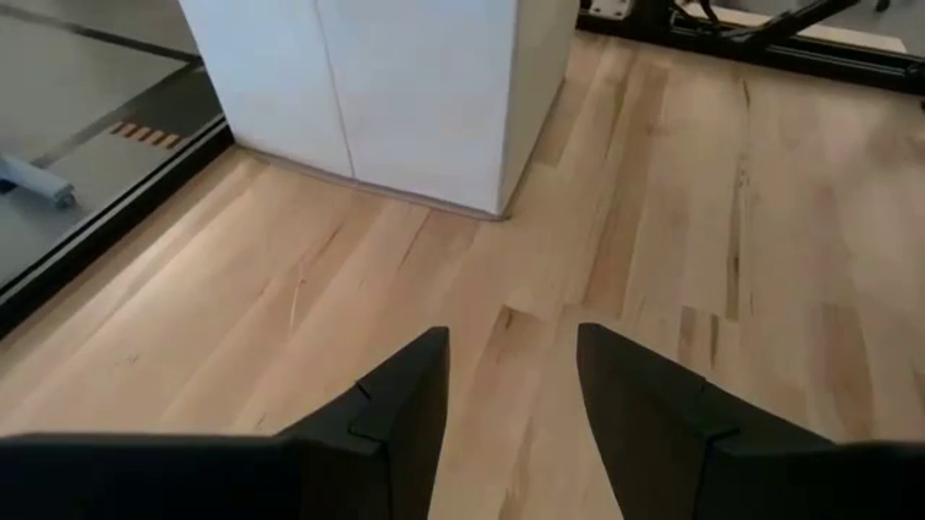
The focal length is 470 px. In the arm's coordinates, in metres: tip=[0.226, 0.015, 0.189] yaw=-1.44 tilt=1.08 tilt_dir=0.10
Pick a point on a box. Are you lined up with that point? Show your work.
Box: at (405, 87)
Where the gripper would land if lowered vertically: below the picture
Gap right in the picture: about -0.051 m
Gap up in the picture: about 0.266 m
Picture right, in the arm's axes = (cos(yaw), sin(yaw)) = (cos(-1.44), sin(-1.44)) = (0.130, -0.991)
Picture up, in the arm's axes = (-sin(yaw), cos(yaw)) = (0.991, 0.130)
Move = gap right * picture right + gap up * picture up = -0.051 * (0.130, -0.991) + 0.266 * (0.991, 0.130) = (0.257, 0.085) m
New position = tip + move = (0.226, 0.015) + (0.257, 0.085) = (0.483, 0.100) m
Length of the move = sqrt(0.257^2 + 0.085^2) = 0.271 m
Lined up (within 0.02 m)? 0.271 >= 0.02, so no
